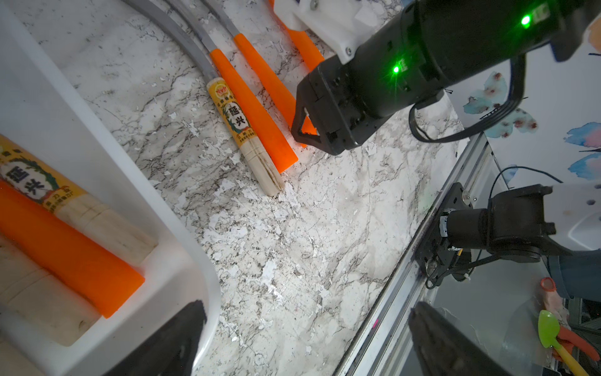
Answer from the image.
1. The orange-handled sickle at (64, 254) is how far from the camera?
14.4 cm
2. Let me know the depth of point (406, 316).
8.1 cm
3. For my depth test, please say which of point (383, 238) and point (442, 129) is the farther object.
Point (442, 129)
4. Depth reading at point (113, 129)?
18.8 cm
